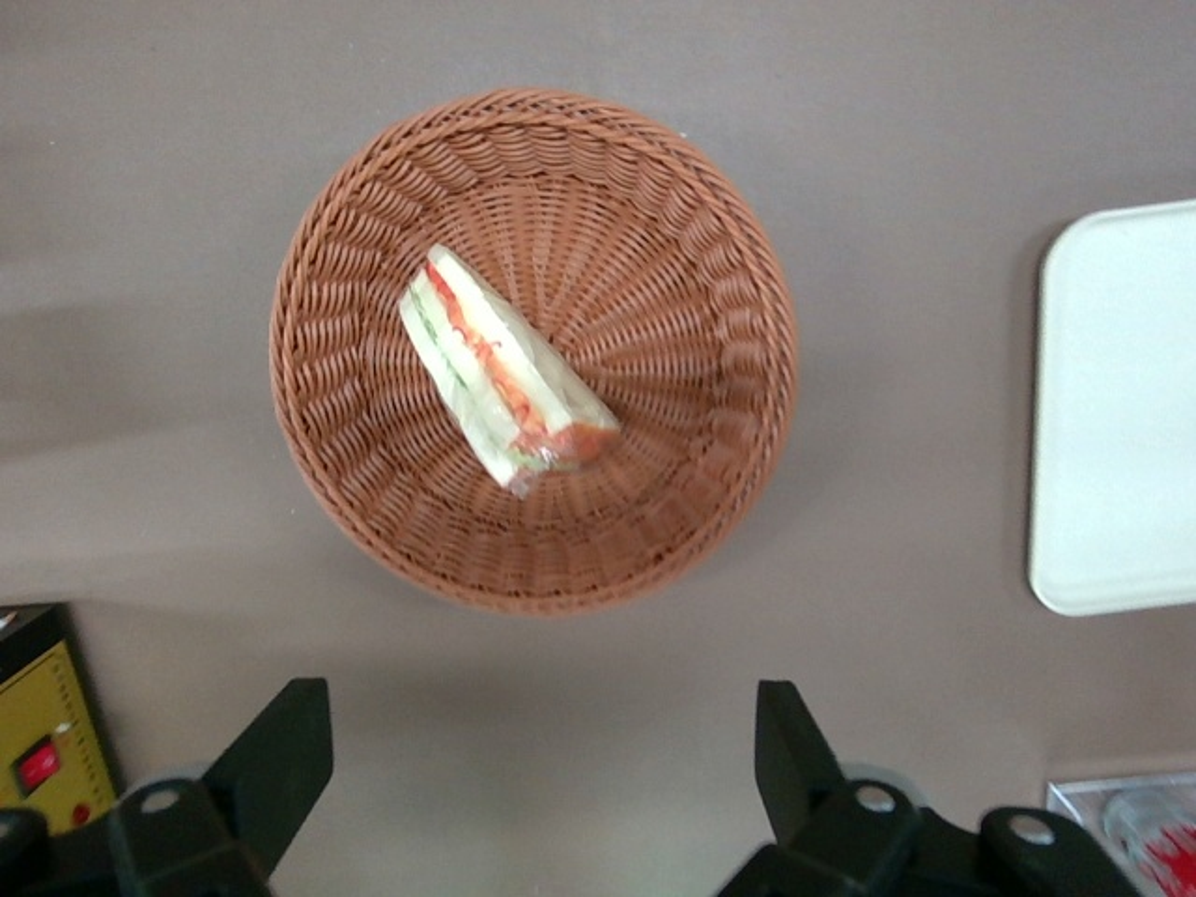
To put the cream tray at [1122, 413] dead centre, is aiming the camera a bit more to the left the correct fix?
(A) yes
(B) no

B

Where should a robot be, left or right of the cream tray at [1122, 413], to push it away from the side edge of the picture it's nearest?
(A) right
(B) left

A

